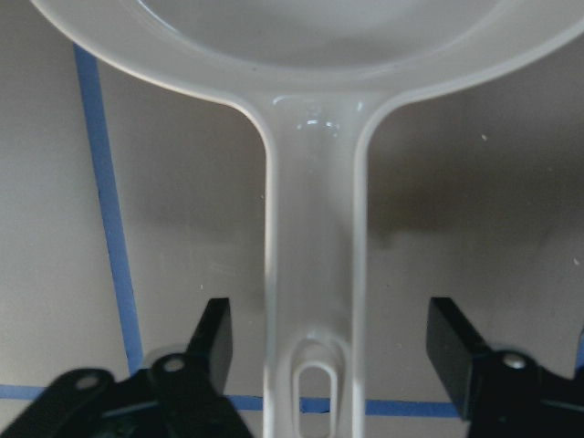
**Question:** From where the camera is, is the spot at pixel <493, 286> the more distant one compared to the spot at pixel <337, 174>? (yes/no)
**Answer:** yes

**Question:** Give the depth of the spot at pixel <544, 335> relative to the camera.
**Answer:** 215 millimeters

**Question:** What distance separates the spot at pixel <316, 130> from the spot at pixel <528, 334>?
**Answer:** 156 millimeters

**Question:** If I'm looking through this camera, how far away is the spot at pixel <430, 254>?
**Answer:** 207 millimeters

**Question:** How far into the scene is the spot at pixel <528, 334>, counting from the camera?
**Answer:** 215 millimeters

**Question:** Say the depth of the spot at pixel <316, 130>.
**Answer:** 153 millimeters

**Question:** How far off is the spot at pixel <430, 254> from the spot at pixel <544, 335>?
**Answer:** 74 millimeters

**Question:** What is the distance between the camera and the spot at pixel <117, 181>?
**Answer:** 207 millimeters

